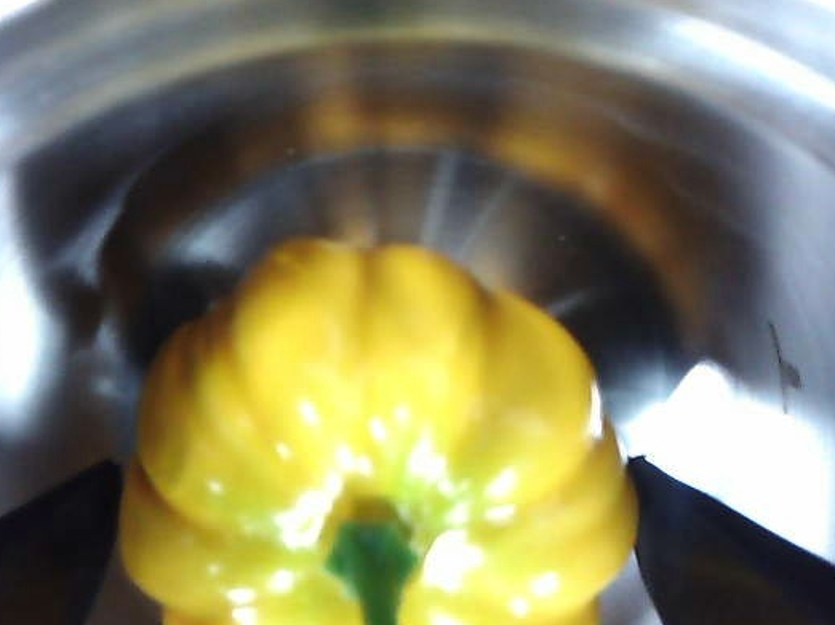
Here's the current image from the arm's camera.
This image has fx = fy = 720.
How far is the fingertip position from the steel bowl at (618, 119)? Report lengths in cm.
8.1 cm.
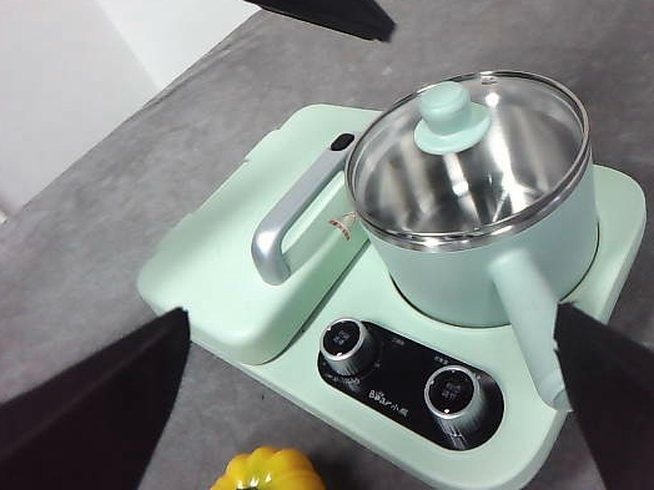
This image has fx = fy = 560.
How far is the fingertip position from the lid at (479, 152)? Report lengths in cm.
23.8 cm.
